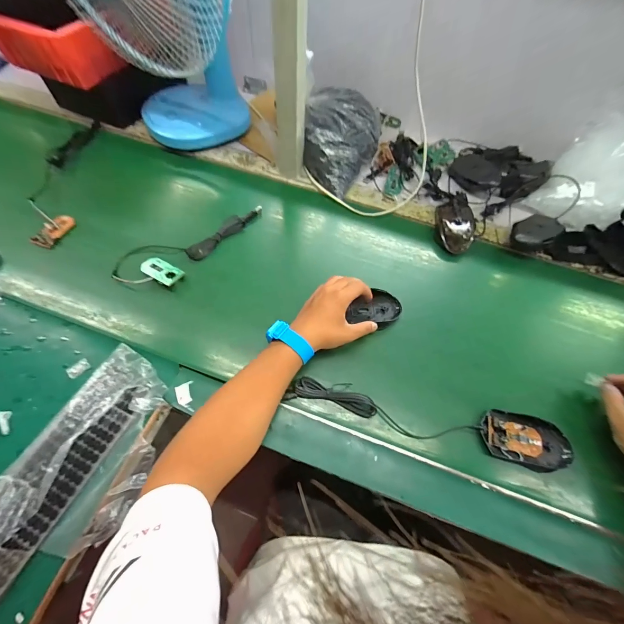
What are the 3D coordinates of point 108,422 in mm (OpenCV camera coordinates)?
(-254, 137, 373)

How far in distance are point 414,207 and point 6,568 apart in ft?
2.459

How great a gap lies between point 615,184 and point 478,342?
0.384 metres

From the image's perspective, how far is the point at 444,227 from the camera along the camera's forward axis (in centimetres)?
53.7

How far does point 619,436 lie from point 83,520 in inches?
25.47

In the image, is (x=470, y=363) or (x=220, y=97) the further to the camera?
(x=220, y=97)

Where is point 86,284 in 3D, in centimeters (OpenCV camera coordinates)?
(-43.5, -5.3, 57.8)

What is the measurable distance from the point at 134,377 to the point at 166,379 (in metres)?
0.042

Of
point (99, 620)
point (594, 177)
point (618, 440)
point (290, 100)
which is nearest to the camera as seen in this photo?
point (99, 620)

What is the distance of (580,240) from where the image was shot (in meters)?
0.554

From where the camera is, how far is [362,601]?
40.0 cm

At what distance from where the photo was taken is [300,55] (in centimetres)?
43.0

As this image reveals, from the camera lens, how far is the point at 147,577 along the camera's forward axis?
0.768ft

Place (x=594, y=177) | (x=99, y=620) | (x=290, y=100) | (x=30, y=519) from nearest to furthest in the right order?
1. (x=99, y=620)
2. (x=30, y=519)
3. (x=290, y=100)
4. (x=594, y=177)

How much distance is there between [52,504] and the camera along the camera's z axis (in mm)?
331

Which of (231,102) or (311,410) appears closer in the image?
(311,410)

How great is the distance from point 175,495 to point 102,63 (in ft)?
2.386

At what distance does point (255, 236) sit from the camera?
1.838 ft

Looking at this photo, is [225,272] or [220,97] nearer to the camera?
[225,272]

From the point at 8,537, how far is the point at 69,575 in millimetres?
74

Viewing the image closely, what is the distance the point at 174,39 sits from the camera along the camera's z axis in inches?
18.37

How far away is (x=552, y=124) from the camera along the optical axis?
615 millimetres

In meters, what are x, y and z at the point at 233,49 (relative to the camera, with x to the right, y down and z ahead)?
(-0.184, -0.617, 0.704)
